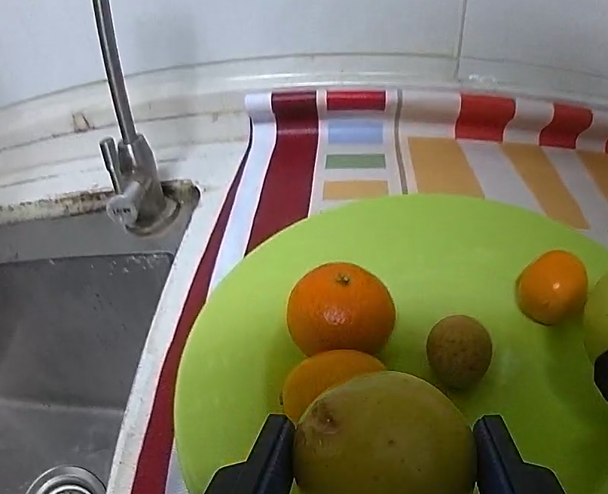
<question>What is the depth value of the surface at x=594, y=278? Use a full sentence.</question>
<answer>The depth of the surface at x=594, y=278 is 19.2 centimeters.</answer>
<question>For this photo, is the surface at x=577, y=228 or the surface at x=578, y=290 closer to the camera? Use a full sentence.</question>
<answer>Weighing the surface at x=577, y=228 against the surface at x=578, y=290 for camera distance, the nearer is the surface at x=578, y=290.</answer>
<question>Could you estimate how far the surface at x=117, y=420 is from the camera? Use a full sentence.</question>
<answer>Measured from the camera, the surface at x=117, y=420 is 40.4 centimeters away.</answer>
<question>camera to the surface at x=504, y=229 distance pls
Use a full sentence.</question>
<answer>The depth at the surface at x=504, y=229 is 22.4 centimeters.</answer>
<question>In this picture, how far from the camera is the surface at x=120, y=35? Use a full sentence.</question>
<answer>The z-distance from the camera to the surface at x=120, y=35 is 32.0 centimeters.</answer>
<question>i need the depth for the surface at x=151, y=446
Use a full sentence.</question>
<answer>Seen from the camera, the surface at x=151, y=446 lies at a depth of 16.6 centimeters.</answer>
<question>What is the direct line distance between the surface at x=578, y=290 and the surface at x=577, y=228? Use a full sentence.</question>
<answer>Measured in 3D, the distance from the surface at x=578, y=290 to the surface at x=577, y=228 is 9.3 centimeters.</answer>
